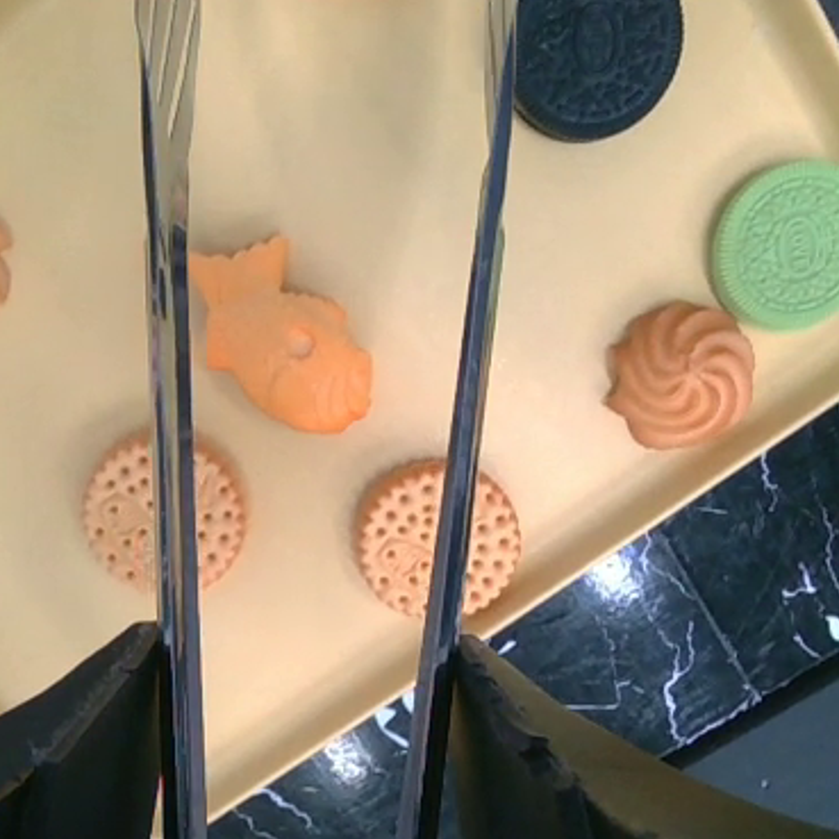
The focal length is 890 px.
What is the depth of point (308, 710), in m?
0.29
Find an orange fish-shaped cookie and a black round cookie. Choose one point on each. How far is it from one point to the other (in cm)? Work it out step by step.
Orange fish-shaped cookie: pixel (283, 342), depth: about 24.0 cm
Black round cookie: pixel (596, 42), depth: about 22.3 cm
Offset in the image plane: about 10.8 cm
Depth offset = 24.0 - 22.3 = 1.7 cm
Distance = sqrt(offset in the image plane^2 + depth offset^2) = sqrt(10.8^2 + 1.7^2) = 10.9 cm
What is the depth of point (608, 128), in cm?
22.8
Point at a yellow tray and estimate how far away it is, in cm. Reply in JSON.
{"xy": [339, 119], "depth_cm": 23.8}
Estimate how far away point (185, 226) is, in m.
0.24
